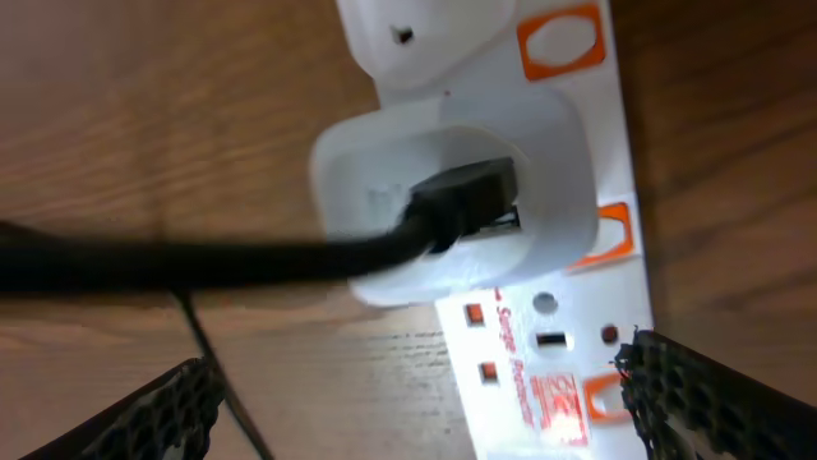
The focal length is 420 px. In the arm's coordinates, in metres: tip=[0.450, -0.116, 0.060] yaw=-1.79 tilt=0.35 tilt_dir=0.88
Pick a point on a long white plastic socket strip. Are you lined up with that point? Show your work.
Long white plastic socket strip: at (529, 330)
Spot straight below the gripper: (448, 297)
Error right in the picture ≈ 0.027 m
Error up in the picture ≈ -0.007 m
Picture right, in the arm's axes = (cos(yaw), sin(yaw)) = (cos(-1.79), sin(-1.79)) = (-0.217, -0.976)
Picture up, in the arm's axes = (-sin(yaw), cos(yaw)) = (0.976, -0.217)
Move = error right * picture right + error up * picture up = 0.027 * (-0.217, -0.976) + (-0.007) * (0.976, -0.217) = (-0.013, -0.025) m
Target = tip + move = (0.450, -0.116) + (-0.013, -0.025) = (0.437, -0.141) m
Length of the move = sqrt((-0.013)^2 + (-0.025)^2) = 0.028 m
Lined up (within 0.02 m)? 0.028 >= 0.02, so no
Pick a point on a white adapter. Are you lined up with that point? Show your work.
White adapter: at (389, 147)
Spot straight below the gripper: (448, 297)
Error right in the picture ≈ -0.007 m
Error up in the picture ≈ 0.051 m
Picture right, in the arm's axes = (cos(yaw), sin(yaw)) = (cos(-1.79), sin(-1.79)) = (-0.217, -0.976)
Picture up, in the arm's axes = (-sin(yaw), cos(yaw)) = (0.976, -0.217)
Move = error right * picture right + error up * picture up = -0.007 * (-0.217, -0.976) + 0.051 * (0.976, -0.217) = (0.051, -0.004) m
Target = tip + move = (0.450, -0.116) + (0.051, -0.004) = (0.501, -0.120) m
Length of the move = sqrt(0.051^2 + (-0.004)^2) = 0.051 m
Lined up (within 0.02 m)? 0.051 >= 0.02, so no
